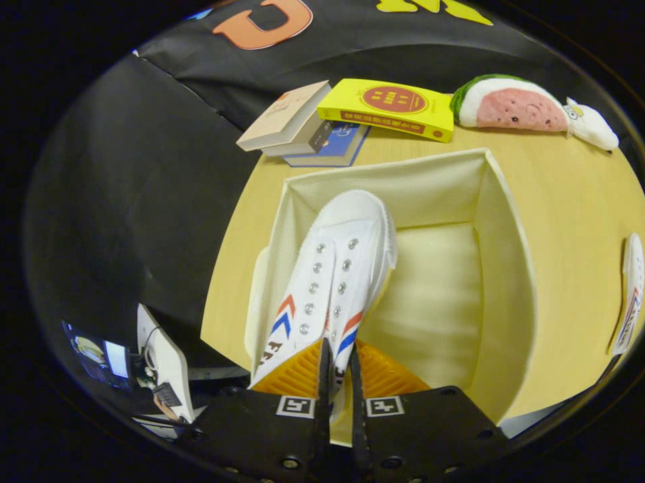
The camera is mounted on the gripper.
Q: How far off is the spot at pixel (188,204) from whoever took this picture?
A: I'd estimate 74.2 centimeters.
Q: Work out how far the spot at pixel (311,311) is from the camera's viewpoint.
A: About 13.5 centimeters from the camera.
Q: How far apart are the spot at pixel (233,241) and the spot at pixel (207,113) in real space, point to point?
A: That's roughly 72.2 centimeters.
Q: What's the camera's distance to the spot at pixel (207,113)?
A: Somewhere near 66.6 centimeters.
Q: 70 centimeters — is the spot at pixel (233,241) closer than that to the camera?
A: yes
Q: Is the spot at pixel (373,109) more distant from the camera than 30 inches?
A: no
